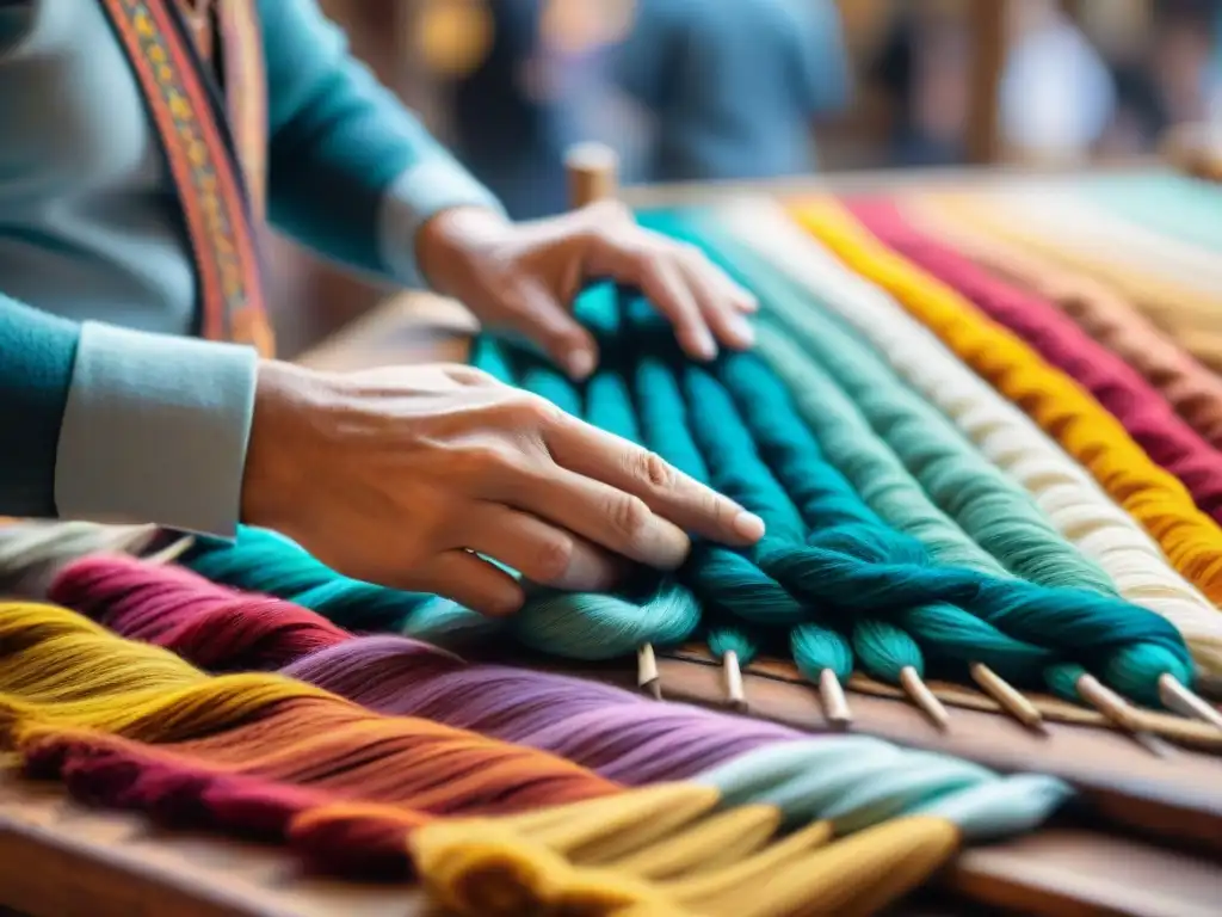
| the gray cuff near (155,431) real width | 6.8 cm. |
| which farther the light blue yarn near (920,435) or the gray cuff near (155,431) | The light blue yarn. |
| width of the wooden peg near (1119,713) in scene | 0.9 cm. |
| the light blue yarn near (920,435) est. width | 2.6 cm. |
